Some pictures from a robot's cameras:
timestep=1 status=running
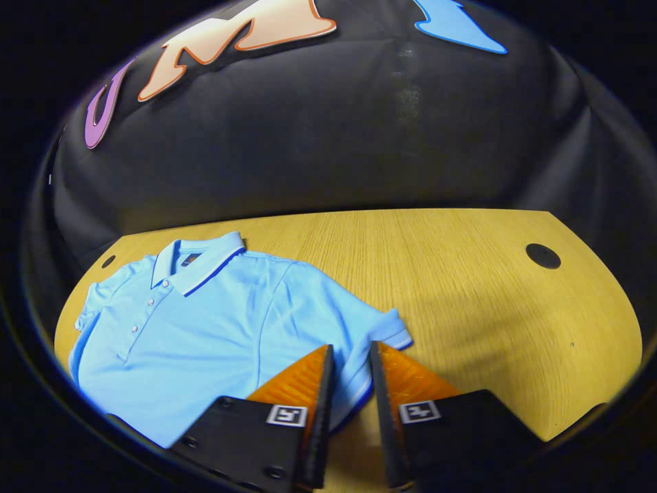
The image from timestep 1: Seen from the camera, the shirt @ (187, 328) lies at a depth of 185 mm.
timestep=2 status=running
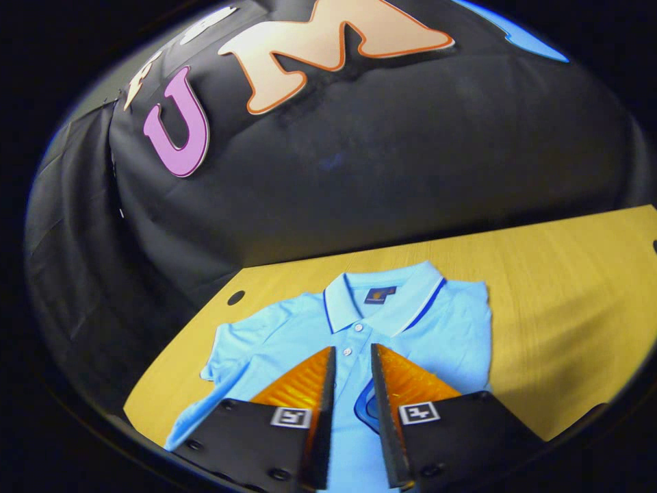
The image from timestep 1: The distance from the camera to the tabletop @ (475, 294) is 161 mm.
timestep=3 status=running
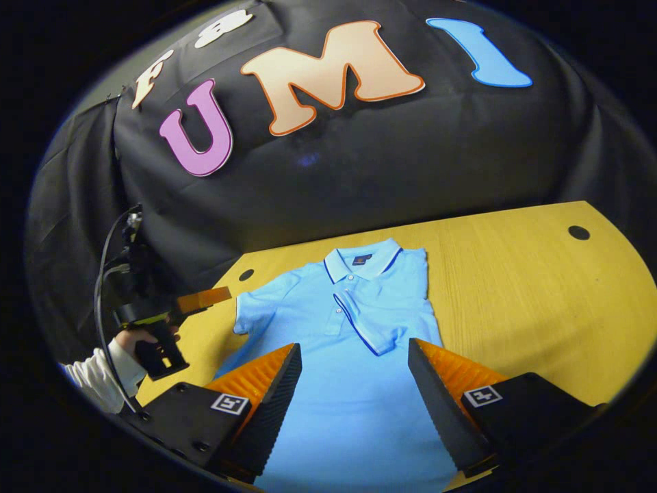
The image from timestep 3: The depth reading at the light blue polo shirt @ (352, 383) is 213 mm.
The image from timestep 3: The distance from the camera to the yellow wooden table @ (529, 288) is 205 mm.
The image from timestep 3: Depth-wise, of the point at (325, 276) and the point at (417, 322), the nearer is the point at (417, 322).
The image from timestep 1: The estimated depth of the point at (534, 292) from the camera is 140 mm.
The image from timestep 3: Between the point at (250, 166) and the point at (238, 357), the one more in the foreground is the point at (238, 357).
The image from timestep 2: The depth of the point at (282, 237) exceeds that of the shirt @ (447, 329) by 285 mm.
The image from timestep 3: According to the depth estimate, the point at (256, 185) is 546 mm from the camera.
